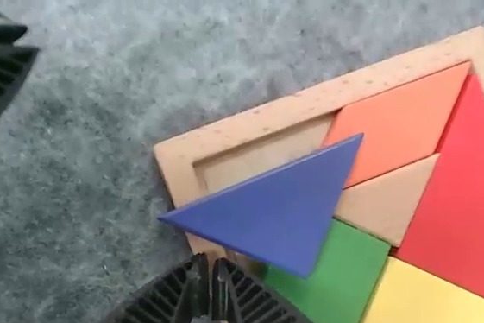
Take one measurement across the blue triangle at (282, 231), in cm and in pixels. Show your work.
Physical span: about 3.4 cm
Endpoints: (259, 174), (301, 276)
Span in the image = sqrt((301 - 259)^2 + (276 - 174)^2) = 110 px
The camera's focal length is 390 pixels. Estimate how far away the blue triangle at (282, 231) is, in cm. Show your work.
Distance = focal length * physical span / span in the image = 390 * 3.4 / 110 = 12.1 cm
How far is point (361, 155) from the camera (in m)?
0.130
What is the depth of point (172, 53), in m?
0.133
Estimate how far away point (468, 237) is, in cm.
13.4
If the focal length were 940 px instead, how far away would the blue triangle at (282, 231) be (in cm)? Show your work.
Distance = focal length * physical span / span in the image = 940 * 3.4 / 110 = 29.1 cm
